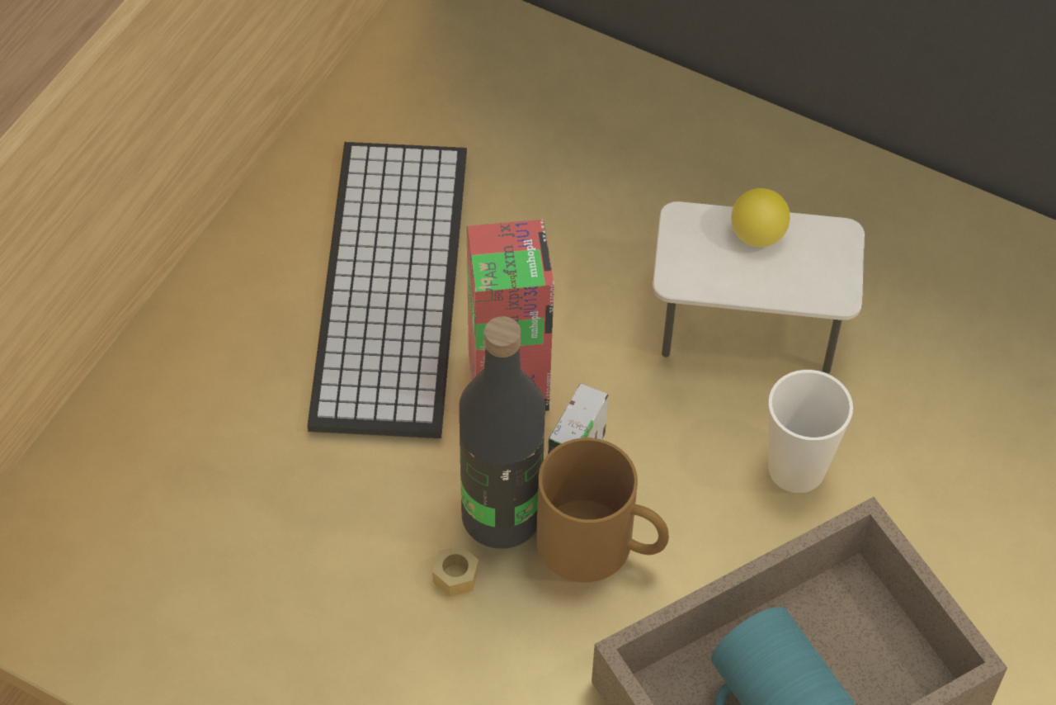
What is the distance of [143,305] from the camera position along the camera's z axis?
86.65 inches

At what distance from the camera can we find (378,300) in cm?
218.7

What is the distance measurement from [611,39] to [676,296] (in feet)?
1.47

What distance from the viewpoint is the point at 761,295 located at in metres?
2.08

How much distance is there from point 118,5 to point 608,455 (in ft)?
5.44

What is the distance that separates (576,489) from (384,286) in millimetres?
308

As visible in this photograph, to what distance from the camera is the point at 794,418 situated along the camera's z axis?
2080 millimetres

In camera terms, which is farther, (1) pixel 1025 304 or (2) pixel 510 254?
(1) pixel 1025 304

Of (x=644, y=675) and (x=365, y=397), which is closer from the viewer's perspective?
(x=644, y=675)

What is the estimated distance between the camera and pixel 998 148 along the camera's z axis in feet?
7.39

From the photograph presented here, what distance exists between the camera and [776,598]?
2.02m

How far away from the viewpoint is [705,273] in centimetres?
209.6

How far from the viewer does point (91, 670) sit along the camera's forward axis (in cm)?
197.0

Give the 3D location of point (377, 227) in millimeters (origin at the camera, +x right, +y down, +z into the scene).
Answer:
(-155, -129, 2243)

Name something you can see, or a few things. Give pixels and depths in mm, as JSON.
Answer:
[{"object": "keyboard", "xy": [389, 291], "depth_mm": 2197}, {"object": "mug", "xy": [590, 494], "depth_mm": 2063}]

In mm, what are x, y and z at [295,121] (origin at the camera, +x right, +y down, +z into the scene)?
(-249, -248, 2341)

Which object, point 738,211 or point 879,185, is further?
point 879,185

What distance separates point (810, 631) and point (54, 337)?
75.8 centimetres
